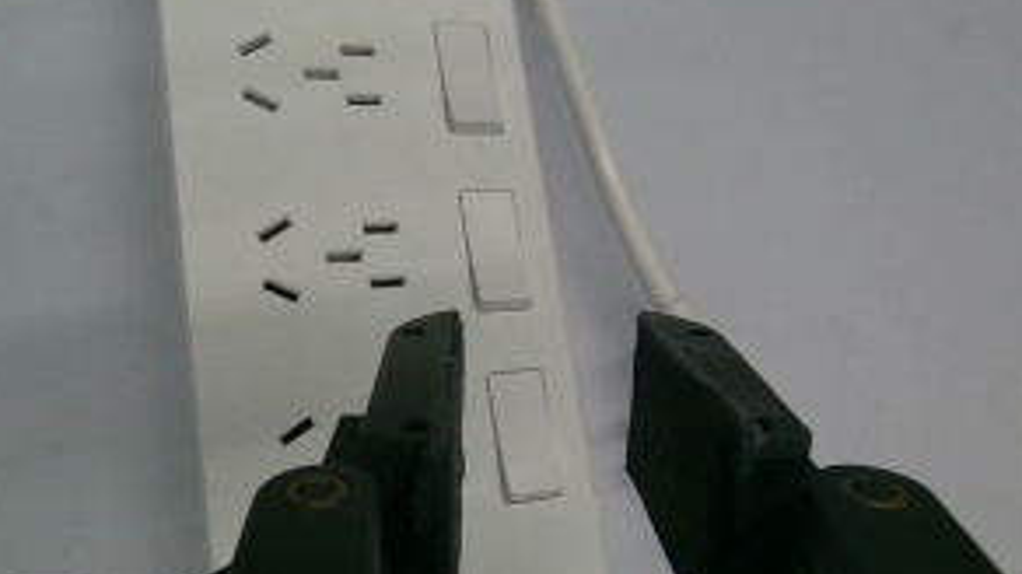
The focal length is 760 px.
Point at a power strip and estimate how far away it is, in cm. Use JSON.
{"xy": [365, 211], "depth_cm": 17.1}
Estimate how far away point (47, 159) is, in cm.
17.5
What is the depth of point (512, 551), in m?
0.167
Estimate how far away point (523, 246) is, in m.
0.181
